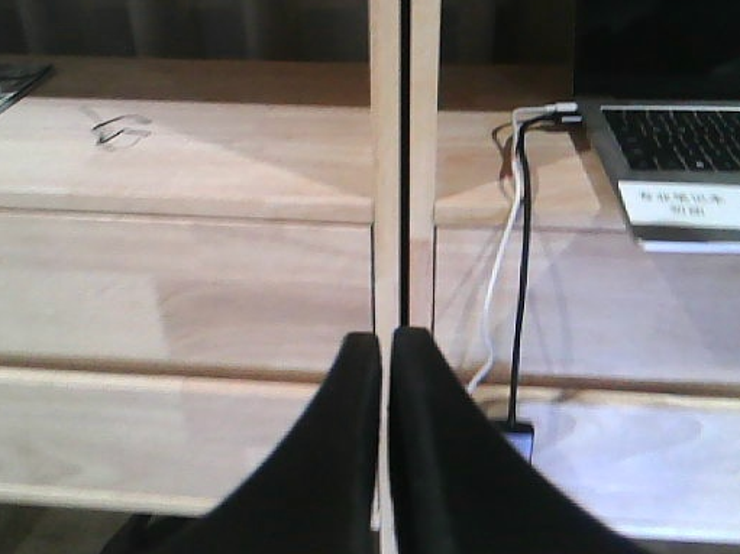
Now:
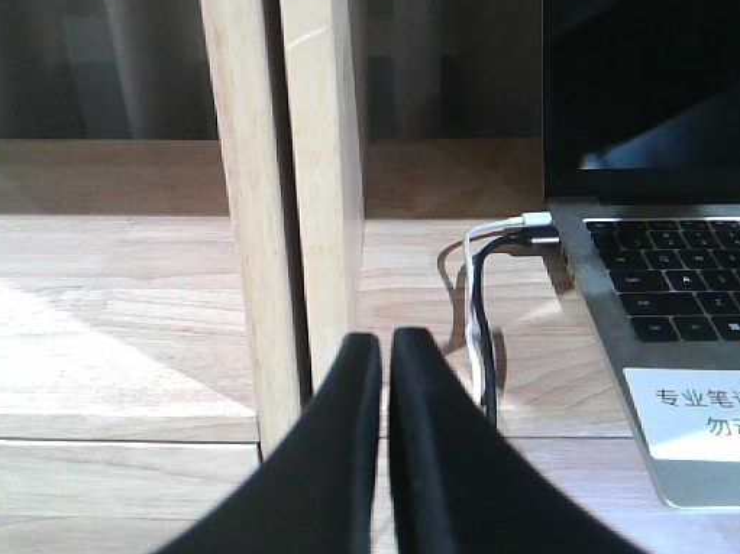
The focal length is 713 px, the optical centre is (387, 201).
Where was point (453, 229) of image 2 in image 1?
[503, 116]
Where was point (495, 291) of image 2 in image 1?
[533, 149]
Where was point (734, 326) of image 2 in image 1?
[699, 163]
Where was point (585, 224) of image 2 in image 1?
[601, 111]
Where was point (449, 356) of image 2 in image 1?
[499, 181]
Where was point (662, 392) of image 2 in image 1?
[642, 193]
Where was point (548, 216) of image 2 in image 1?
[574, 105]
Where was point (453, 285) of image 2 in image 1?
[503, 146]
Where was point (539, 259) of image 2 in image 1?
[566, 134]
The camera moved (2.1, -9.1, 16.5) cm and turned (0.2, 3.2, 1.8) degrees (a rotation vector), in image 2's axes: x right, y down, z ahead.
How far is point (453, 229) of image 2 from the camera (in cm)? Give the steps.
In image 1: (503, 116)
Lens distortion: small
Without the rotation = (503, 116) rotated by (-0.2, -3.2, -1.8) degrees = (460, 116)
Disparity in y = 116 - 229 = -113 px
Pixels from centre = 116 - 201 = -85 px
Depth = (focal length * move down - pixels from centre * move ahead) / disparity = (713 * (-9.1) - (-85) * 16.5) / (-113) = (-6488.3 - (-1402.5)) / (-113) = -5085.8 / (-113) = 45.0 cm
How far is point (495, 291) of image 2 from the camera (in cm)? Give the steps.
In image 1: (533, 149)
Lens distortion: small
Without the rotation = (533, 149) rotated by (-0.2, -3.2, -1.8) degrees = (490, 148)
Disparity in y = 148 - 291 = -143 px
Pixels from centre = 148 - 201 = -53 px
Depth = (focal length * move down - pixels from centre * move ahead) / disparity = (713 * (-9.1) - (-53) * 16.5) / (-143) = (-6488.3 - (-874.5)) / (-143) = -5613.8 / (-143) = 39.3 cm
